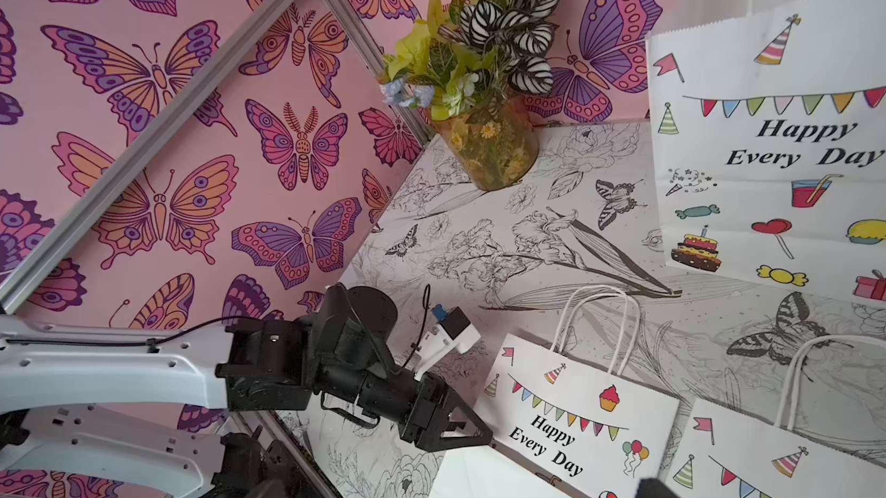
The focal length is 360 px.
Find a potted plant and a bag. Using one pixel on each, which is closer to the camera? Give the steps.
Potted plant: at (461, 67), depth ≈ 55.2 cm
Bag: at (589, 424), depth ≈ 40.3 cm
Compare the depths: 40.3 < 55.2
Closer to the camera: bag
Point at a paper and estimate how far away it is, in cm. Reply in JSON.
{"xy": [817, 100], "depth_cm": 23.9}
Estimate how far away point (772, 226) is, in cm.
33.3
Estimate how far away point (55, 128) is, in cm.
53.3
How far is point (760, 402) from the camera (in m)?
0.344
